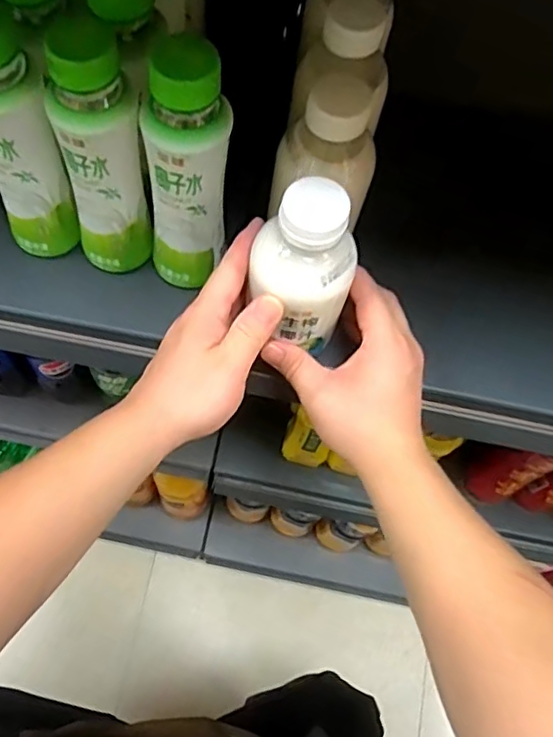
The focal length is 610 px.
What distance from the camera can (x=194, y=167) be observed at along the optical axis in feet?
1.268

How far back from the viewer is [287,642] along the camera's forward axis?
1237mm

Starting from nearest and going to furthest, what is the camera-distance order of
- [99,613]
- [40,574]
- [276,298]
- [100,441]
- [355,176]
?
1. [40,574]
2. [100,441]
3. [276,298]
4. [355,176]
5. [99,613]

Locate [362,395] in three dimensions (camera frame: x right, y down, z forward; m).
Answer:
(0.057, 0.019, 0.413)

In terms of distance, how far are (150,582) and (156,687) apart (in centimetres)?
21.4

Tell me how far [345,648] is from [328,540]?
0.249 m

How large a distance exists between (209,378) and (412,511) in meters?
0.154

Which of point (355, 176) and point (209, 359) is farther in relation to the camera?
point (355, 176)

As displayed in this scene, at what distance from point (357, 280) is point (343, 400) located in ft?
0.267

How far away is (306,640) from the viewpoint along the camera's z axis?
123.7 centimetres

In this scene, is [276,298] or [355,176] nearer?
[276,298]

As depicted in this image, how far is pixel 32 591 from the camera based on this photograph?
311 mm

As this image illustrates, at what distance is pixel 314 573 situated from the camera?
1220 mm

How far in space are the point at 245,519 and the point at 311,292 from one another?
86.7 cm

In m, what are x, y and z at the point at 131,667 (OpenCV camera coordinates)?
(-0.301, 0.624, 1.181)

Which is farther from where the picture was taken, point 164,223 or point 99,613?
point 99,613

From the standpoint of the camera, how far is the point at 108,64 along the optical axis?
349 millimetres

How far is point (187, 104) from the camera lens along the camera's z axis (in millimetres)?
358

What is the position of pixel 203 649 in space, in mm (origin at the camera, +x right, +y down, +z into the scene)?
(-153, 595, 1215)

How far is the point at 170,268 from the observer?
474 millimetres

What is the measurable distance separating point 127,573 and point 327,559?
42.4 cm

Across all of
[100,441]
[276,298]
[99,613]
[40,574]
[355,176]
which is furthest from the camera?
[99,613]

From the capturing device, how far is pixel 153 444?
0.354 m
